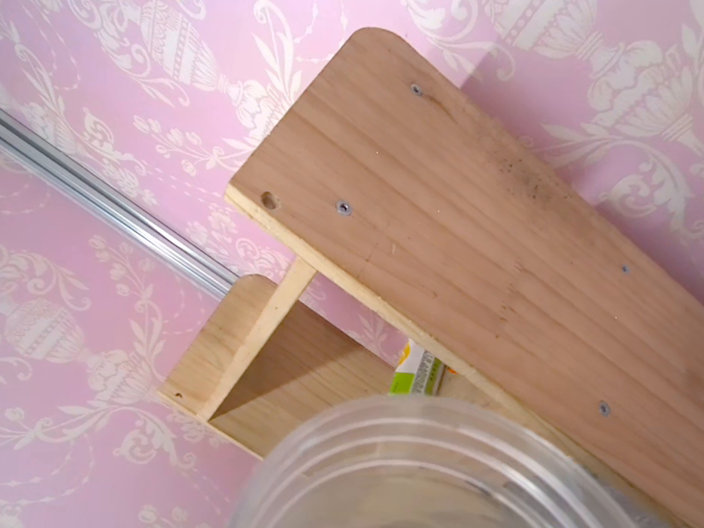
- How far does the point at 635,24 lie from the point of view of this shot?
[A] 8.2 inches
[B] 4.2 inches
[C] 16.2 inches
- C
- Compute the norm of the vector from the point at 225,365 to the point at 173,2.
[A] 14.8 inches
[B] 27.6 inches
- A
- how far past the point at 173,2 is the point at 149,491, depth-wise
[A] 4.2 inches
[B] 7.7 inches
- A
- Please estimate how far the point at 408,3 lies from the point at 214,72.
[A] 17.7 inches
[B] 9.9 inches
- B
- Measure how much further back the point at 214,72 is relative to the point at 408,3.
[A] 5.6 inches
[B] 3.4 inches
[C] 2.1 inches
- A
- What is the depth value of the point at 562,410?
[A] 20.0 inches
[B] 53.2 inches
[C] 12.3 inches
[D] 32.6 inches
- C
- Is the point at 225,365 nearer than 10 inches to the camera or not?
[A] Yes
[B] No
- B
- How far is the point at 635,24 from the point at 562,410?
[A] 5.1 inches
[B] 17.3 inches
[C] 11.5 inches
[D] 7.7 inches
- C
